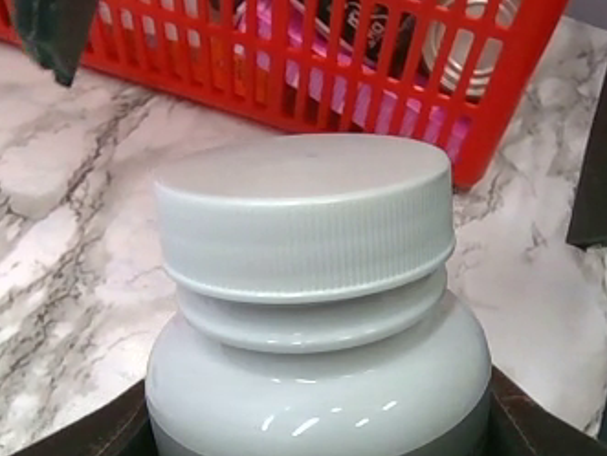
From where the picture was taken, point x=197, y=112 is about 0.47m away.
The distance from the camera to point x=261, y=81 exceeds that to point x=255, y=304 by 0.35m.
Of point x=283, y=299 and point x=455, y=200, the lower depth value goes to point x=283, y=299.
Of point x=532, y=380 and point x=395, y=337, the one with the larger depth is point x=532, y=380.
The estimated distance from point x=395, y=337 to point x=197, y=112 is 0.40m.
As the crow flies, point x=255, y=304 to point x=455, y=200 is 0.37m.
